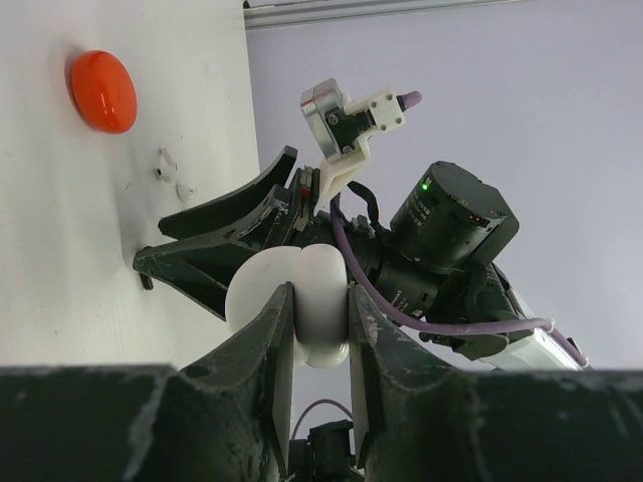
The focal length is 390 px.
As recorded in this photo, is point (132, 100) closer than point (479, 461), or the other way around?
point (479, 461)

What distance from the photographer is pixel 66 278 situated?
208 mm

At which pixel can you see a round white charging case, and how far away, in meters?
(301, 271), 0.142 meters

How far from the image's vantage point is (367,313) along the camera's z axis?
11.0cm

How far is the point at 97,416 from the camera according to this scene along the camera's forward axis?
31 millimetres

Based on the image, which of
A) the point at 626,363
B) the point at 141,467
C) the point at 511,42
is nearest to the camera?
the point at 141,467

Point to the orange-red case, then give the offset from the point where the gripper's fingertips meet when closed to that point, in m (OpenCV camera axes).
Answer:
(101, 90), offset (-0.130, -0.107, 0.077)

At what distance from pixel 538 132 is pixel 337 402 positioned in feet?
2.367

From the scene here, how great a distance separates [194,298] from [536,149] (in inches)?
30.79

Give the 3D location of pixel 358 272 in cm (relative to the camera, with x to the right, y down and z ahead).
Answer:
(2.0, 2.1, 26.0)

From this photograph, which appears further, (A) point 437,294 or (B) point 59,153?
(A) point 437,294

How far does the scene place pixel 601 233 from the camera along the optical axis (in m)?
0.812

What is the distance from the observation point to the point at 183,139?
0.392 meters

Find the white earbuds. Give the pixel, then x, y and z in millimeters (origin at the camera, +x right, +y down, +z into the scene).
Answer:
(166, 166), at (-136, -62, 328)

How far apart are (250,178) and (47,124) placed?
1.593ft

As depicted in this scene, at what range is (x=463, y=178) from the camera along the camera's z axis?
0.836ft

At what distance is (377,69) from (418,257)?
65.8cm

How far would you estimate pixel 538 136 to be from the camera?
800mm

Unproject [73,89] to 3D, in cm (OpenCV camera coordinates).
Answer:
(-14.6, -8.6, 22.2)

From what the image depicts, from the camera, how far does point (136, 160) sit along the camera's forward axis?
29.4 cm
